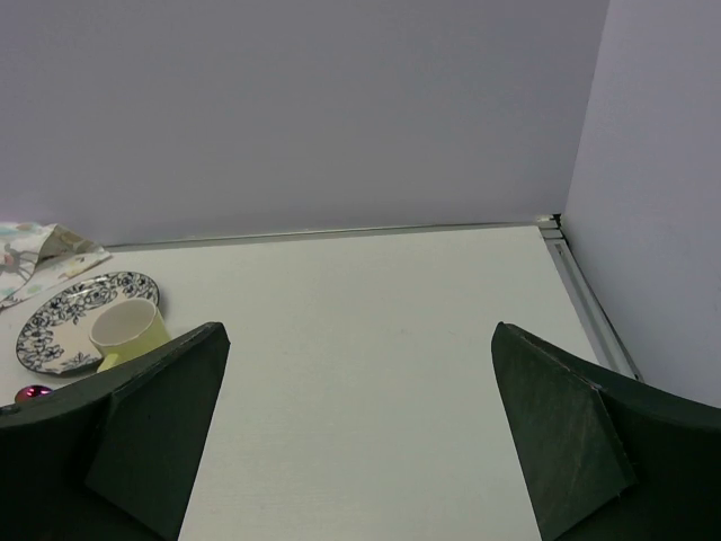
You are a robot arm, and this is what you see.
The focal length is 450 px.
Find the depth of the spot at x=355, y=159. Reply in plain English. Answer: The z-distance from the camera to the spot at x=355, y=159 is 76.8 centimeters.
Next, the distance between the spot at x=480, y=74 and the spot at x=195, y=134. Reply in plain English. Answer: The straight-line distance between the spot at x=480, y=74 and the spot at x=195, y=134 is 47.2 centimeters.
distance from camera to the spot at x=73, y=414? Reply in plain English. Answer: In camera coordinates, the spot at x=73, y=414 has a depth of 7.3 centimeters.
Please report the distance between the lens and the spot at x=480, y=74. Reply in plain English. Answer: The range from the camera to the spot at x=480, y=74 is 66.3 centimeters.
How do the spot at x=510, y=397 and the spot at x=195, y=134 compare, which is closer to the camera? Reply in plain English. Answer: Of the two, the spot at x=510, y=397 and the spot at x=195, y=134, the one nearest the camera is the spot at x=510, y=397.
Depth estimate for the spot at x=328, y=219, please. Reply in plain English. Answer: The spot at x=328, y=219 appears at a camera distance of 85.6 centimeters.
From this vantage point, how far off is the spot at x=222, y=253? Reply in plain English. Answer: From where the picture was taken, the spot at x=222, y=253 is about 83.0 centimeters away.
